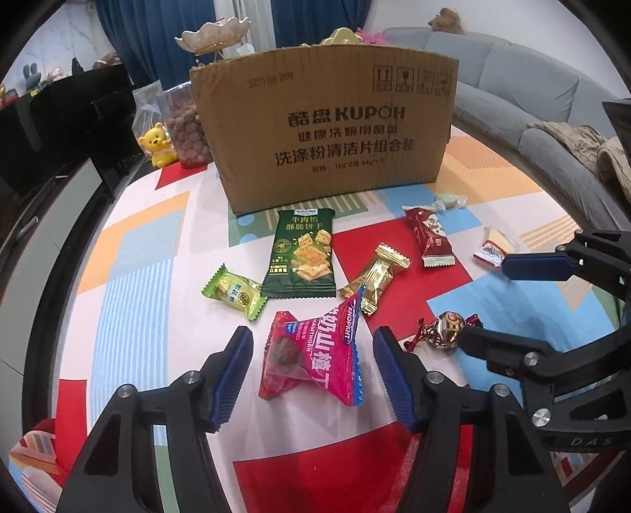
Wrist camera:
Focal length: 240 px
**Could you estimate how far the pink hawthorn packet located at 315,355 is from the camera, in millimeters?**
102

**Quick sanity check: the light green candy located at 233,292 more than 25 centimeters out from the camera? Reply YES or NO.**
NO

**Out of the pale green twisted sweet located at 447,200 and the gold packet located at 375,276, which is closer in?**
gold packet

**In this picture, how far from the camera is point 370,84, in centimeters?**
14.7

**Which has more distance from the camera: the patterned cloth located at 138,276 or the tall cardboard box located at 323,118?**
patterned cloth

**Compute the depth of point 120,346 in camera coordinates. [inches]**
6.0

